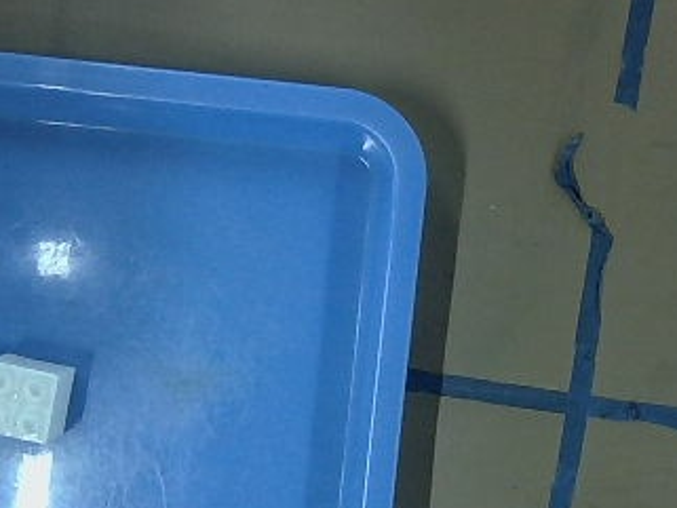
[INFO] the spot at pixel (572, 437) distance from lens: 43.7 cm
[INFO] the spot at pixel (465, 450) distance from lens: 44.4 cm
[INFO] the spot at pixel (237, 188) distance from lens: 45.0 cm
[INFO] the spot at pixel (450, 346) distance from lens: 44.2 cm
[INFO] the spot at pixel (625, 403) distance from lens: 43.3 cm
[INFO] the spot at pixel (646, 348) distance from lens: 43.0 cm
